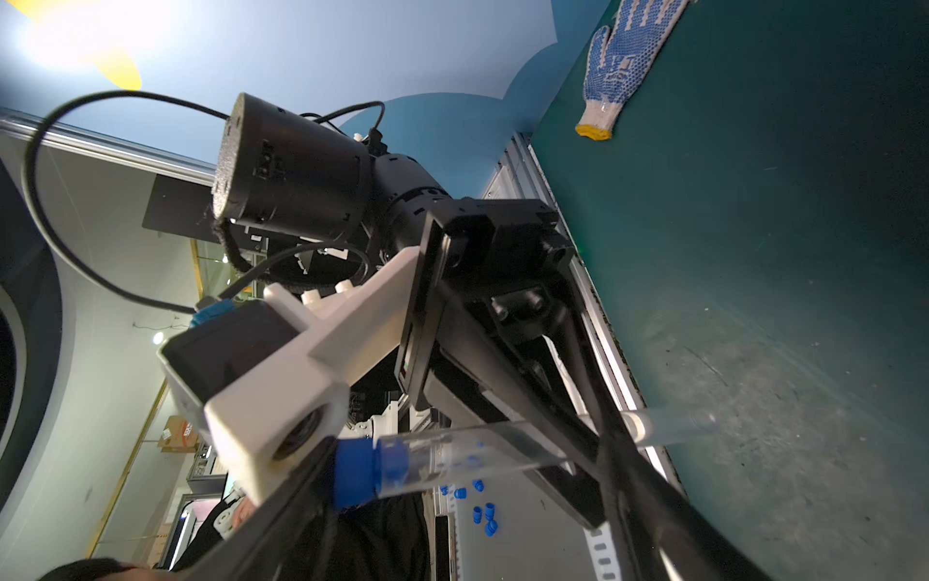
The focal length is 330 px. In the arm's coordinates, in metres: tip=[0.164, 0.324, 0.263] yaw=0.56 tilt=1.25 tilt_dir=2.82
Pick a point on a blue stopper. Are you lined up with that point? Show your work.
Blue stopper: at (361, 473)
Spot straight below the gripper: (495, 455)
Error right in the picture ≈ -0.012 m
Error up in the picture ≈ -0.003 m
Picture right, in the arm's axes = (cos(yaw), sin(yaw)) = (cos(0.56), sin(0.56)) = (0.847, 0.531)
Picture up, in the arm's axes = (-sin(yaw), cos(yaw)) = (-0.531, 0.847)
Move = error right × picture right + error up × picture up = -0.012 × (0.847, 0.531) + (-0.003) × (-0.531, 0.847) = (-0.009, -0.009) m
Target = tip + move = (0.164, 0.324) + (-0.009, -0.009) = (0.155, 0.315) m
Length of the move = √((-0.009)² + (-0.009)²) = 0.013 m
Lined up (within 0.02 m)? 0.013 < 0.02, so yes
